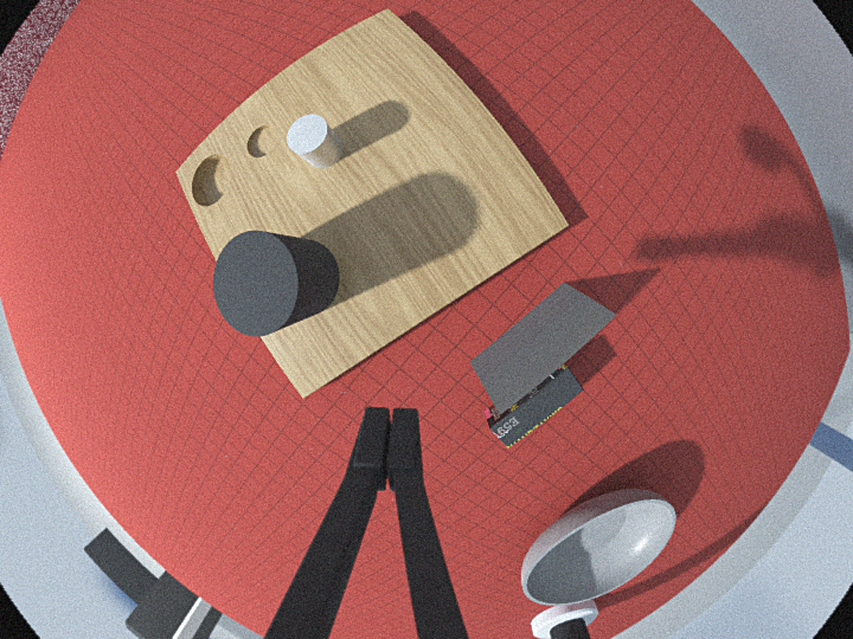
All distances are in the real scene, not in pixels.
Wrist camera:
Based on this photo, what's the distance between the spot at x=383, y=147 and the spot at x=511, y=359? 14 cm
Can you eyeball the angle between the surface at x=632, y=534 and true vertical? 57 deg
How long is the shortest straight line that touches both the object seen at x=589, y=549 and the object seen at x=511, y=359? 13 cm
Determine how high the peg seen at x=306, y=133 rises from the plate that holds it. 3 cm
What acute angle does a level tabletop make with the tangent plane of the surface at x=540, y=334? 70 deg
